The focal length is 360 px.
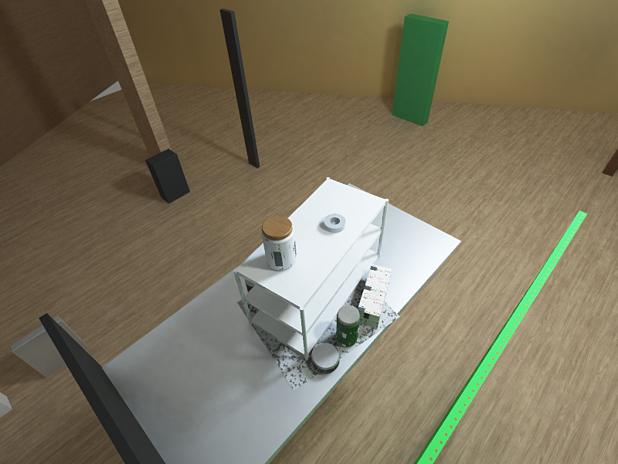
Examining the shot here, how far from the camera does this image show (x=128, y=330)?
7.371 feet

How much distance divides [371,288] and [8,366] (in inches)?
87.98

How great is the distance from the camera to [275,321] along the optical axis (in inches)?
47.38

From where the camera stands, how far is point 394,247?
4.687 ft

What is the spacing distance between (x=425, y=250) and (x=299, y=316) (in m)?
0.618

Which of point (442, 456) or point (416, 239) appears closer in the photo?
point (416, 239)

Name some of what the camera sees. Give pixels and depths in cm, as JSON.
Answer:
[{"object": "box", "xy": [374, 295], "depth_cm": 119.1}, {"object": "can", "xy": [325, 358], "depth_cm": 108.7}, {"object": "jar", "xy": [348, 325], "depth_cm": 105.6}]

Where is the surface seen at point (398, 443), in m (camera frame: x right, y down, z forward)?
(0.434, 1.018, 1.756)

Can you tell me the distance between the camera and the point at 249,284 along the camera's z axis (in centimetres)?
121.8

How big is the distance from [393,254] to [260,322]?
567mm

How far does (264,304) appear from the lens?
109.4cm

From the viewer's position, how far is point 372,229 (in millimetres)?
1295

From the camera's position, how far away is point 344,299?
4.105 ft

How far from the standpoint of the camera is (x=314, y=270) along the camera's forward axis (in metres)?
1.007

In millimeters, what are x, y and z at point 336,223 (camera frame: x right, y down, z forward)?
(85, -25, 1131)

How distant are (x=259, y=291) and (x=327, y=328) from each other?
0.256 metres

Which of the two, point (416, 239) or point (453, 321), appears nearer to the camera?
point (416, 239)

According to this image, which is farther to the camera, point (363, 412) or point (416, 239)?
point (363, 412)
